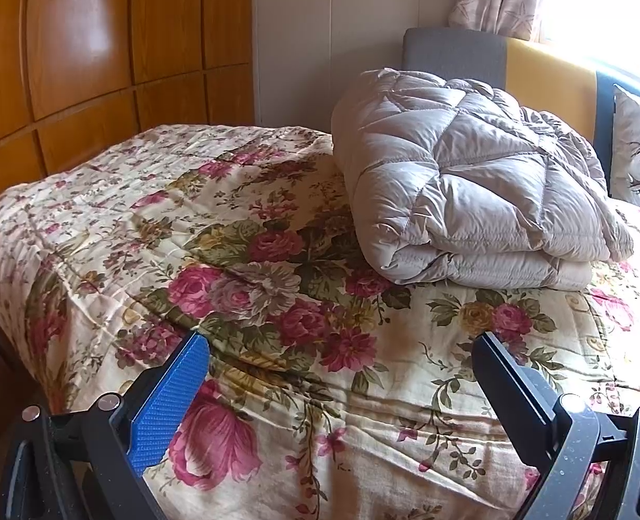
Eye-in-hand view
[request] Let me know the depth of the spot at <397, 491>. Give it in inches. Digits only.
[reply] 5.0
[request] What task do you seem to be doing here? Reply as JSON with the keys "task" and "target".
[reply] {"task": "tidying or making a bed", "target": "folded quilt"}
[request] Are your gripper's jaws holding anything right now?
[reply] No, they are empty.
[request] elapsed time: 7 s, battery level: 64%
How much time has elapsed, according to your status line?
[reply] 7 s
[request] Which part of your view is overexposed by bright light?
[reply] The window at the top right.
